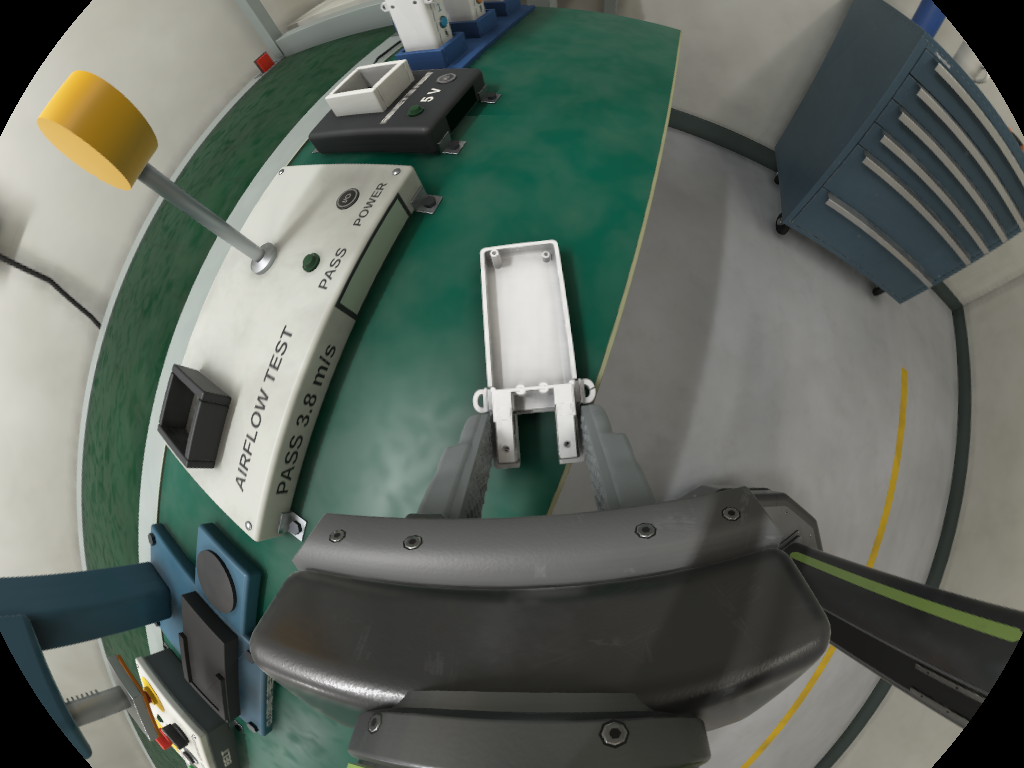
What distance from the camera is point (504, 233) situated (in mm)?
199

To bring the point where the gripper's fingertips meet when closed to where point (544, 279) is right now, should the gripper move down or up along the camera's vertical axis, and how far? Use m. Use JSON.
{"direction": "up", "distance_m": 0.078}

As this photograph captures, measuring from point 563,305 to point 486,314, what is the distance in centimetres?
3.9

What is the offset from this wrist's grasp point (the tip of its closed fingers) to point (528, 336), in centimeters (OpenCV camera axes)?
(-0.3, -4.6, 1.5)

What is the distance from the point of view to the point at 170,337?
23.5cm

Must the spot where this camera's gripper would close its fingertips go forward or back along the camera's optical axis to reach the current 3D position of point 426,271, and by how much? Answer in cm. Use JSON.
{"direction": "forward", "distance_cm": 3.8}

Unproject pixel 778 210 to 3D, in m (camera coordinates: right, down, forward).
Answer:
(1.059, -0.689, 0.947)

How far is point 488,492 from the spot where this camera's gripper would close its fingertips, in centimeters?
4.4

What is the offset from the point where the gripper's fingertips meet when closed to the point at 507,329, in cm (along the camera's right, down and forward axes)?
(-1.4, -5.0, 1.7)

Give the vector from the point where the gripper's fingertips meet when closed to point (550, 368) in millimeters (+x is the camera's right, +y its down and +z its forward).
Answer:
(8, -29, 10)

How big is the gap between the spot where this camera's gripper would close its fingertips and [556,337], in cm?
4.8

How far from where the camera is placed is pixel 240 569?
16.3 cm

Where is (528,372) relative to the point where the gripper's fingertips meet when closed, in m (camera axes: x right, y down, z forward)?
(-0.003, -0.027, 0.011)

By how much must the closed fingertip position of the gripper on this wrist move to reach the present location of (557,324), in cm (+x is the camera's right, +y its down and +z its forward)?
(1.2, -5.2, 1.4)

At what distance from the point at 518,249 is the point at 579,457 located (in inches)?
4.54

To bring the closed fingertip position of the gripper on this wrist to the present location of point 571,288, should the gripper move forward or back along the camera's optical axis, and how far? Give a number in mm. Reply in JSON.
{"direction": "forward", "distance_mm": 25}

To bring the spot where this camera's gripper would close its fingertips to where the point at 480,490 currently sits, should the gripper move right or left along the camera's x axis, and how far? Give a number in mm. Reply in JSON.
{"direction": "left", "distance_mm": 24}

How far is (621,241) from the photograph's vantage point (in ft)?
0.62

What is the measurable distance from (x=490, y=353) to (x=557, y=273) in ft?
0.19

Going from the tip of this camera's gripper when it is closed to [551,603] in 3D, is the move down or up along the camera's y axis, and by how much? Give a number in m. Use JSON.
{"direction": "down", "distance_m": 0.016}
